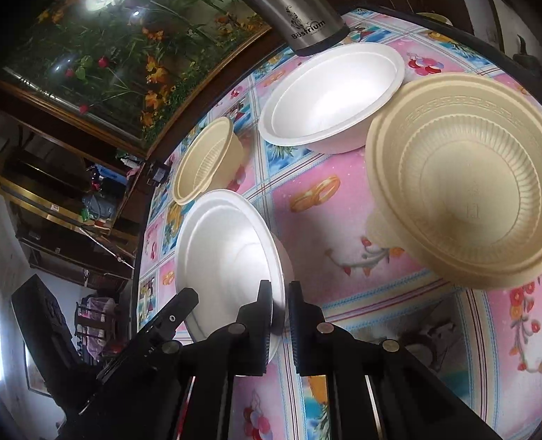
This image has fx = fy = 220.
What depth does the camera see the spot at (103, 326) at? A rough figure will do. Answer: approx. 1.99 metres
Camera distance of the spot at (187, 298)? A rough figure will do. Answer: approx. 0.16 metres
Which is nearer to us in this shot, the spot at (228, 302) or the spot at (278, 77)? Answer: the spot at (228, 302)
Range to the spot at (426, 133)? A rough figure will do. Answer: approx. 0.12 metres
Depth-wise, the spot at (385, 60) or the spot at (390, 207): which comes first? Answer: the spot at (390, 207)
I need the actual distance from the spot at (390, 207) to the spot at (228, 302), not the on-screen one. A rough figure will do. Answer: approx. 0.14 metres
